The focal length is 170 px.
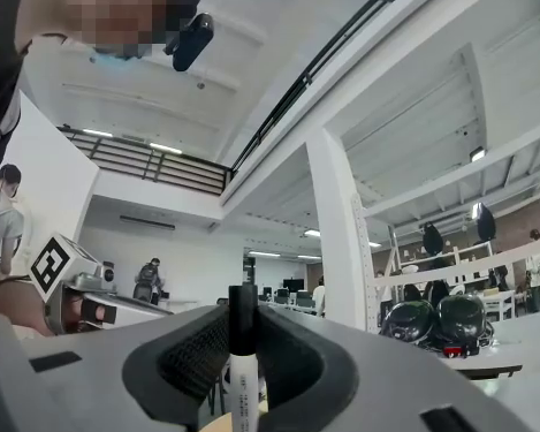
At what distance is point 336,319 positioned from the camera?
3.145 ft

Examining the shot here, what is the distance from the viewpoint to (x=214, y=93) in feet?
11.861

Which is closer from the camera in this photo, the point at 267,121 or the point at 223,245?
the point at 267,121

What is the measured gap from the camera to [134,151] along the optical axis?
105.90 inches

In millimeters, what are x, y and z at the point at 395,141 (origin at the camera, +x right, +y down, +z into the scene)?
(1449, -853, 1758)

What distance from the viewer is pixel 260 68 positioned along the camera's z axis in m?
2.911

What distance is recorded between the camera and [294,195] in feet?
9.329

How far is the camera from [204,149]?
5079 millimetres

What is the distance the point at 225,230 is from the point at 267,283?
189.0 cm

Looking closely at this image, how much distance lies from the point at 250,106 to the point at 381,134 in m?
2.592

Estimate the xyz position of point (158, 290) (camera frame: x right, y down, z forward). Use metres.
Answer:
(-1.761, 1.202, 2.296)

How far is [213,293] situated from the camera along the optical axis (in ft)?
11.666

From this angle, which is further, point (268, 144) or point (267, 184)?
point (267, 184)

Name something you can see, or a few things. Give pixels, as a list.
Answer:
- marker (243, 393)

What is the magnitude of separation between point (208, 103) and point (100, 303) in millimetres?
4905

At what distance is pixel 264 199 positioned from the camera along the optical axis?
2.732 metres

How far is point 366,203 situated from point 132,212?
14.413 feet

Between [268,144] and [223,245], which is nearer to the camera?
[268,144]
